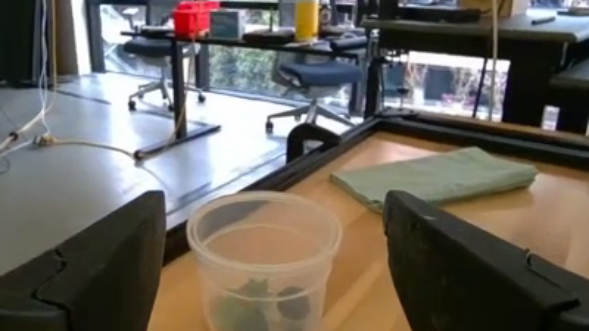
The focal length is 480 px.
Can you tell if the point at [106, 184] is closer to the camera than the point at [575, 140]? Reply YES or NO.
NO
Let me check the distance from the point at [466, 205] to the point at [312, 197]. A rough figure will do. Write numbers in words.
Eighteen centimetres
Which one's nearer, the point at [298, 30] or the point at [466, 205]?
The point at [466, 205]
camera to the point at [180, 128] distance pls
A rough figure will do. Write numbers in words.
Three hundred fourteen centimetres
